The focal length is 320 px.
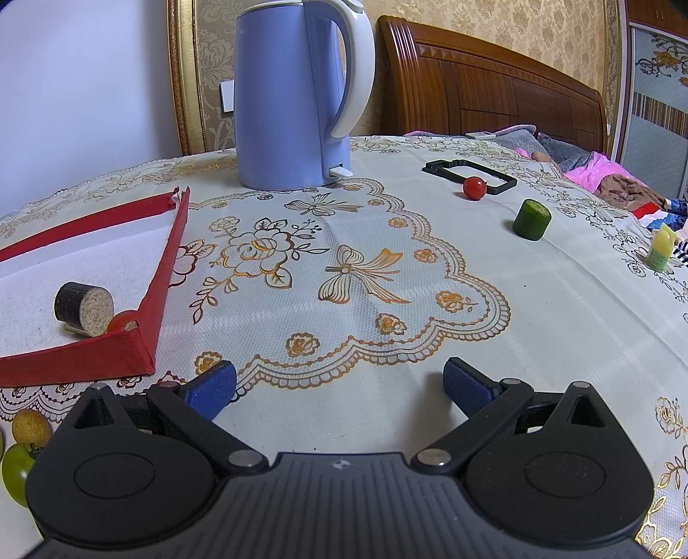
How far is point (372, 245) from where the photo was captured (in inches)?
9.86

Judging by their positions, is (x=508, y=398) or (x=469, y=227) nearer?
(x=508, y=398)

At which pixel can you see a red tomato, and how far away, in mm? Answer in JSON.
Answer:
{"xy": [474, 188], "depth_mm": 326}

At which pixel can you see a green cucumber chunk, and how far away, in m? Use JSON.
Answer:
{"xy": [531, 219], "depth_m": 0.257}

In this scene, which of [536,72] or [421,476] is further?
[536,72]

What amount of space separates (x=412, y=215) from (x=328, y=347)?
6.88 inches

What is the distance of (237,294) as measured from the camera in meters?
0.206

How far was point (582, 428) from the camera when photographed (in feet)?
0.177

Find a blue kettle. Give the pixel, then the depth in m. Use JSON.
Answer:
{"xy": [296, 99], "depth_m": 0.299}

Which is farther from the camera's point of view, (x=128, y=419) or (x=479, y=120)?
(x=479, y=120)

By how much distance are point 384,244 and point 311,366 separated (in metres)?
0.129

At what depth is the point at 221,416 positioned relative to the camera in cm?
13.5

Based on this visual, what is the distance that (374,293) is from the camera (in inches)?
8.06

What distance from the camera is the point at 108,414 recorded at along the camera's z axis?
0.221 feet

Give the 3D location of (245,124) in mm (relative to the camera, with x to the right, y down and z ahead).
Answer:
(-110, -188, 326)

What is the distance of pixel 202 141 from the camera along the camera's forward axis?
737 millimetres

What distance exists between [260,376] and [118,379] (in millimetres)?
87

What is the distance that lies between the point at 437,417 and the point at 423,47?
1089 millimetres

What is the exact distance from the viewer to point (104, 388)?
0.244 feet

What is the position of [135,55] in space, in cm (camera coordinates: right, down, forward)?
(-56.7, -64.2, 57.6)
